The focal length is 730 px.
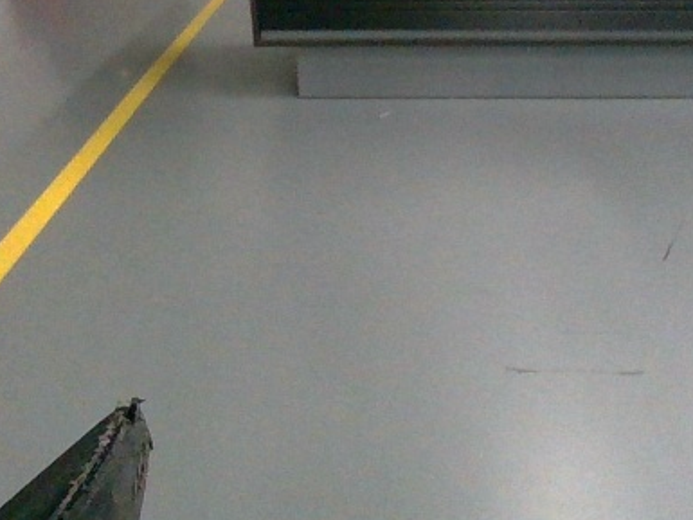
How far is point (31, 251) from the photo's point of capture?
1.273 meters

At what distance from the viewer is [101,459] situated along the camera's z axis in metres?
0.087

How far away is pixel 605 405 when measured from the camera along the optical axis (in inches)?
36.44

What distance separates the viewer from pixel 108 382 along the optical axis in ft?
3.244

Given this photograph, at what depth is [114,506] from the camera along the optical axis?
9.0cm
